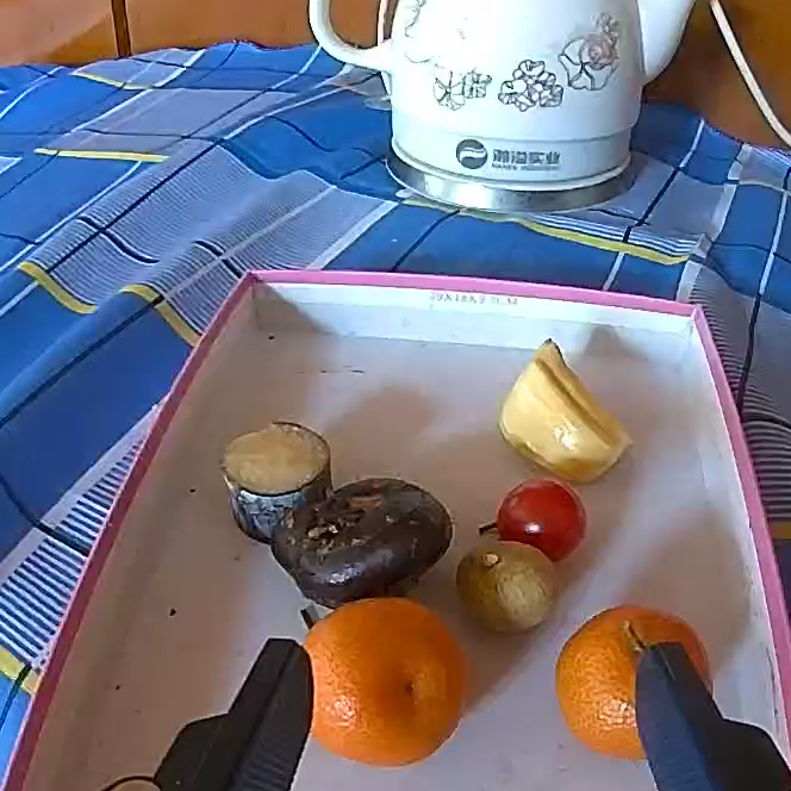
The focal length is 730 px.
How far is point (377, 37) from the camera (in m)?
0.57
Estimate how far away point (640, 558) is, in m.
0.23
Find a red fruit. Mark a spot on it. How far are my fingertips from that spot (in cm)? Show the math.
Where the fingertips would meet: at (469, 653), depth ~ 13.1 cm
Red fruit: at (546, 516), depth ~ 21.4 cm
Forward = object depth - fingertip depth = 21.4 - 13.1 = 8.3 cm
Right of the fingertips ~ 2.2 cm
Down from the fingertips ~ -1.9 cm
Straight-line distance = sqrt(forward**2 + right**2 + down**2) = sqrt(8.3**2 + 2.2**2 + (-1.9)**2) = 8.8 cm
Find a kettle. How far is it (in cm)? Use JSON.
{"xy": [519, 54], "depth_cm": 33.4}
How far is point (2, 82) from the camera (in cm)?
59.5
